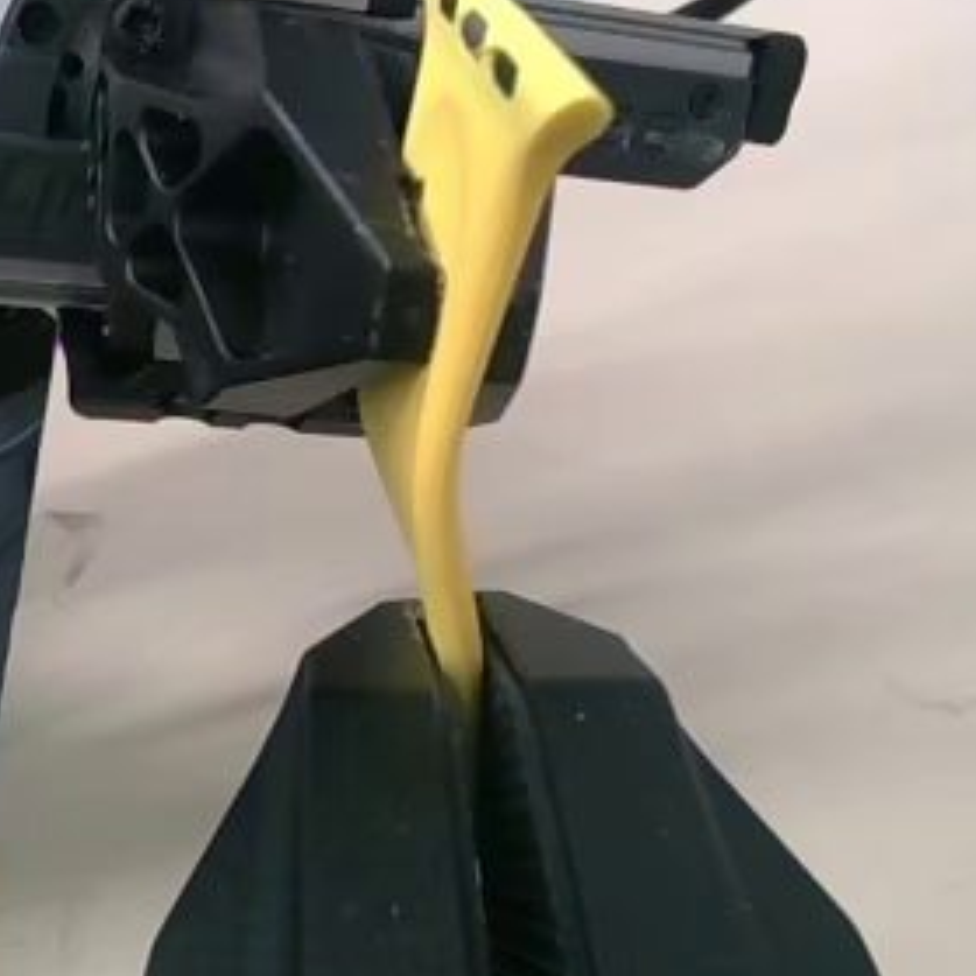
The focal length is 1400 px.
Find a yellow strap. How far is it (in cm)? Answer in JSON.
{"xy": [508, 110], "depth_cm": 8.0}
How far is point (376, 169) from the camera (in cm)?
10.3
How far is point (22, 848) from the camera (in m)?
0.34
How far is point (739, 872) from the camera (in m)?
0.07
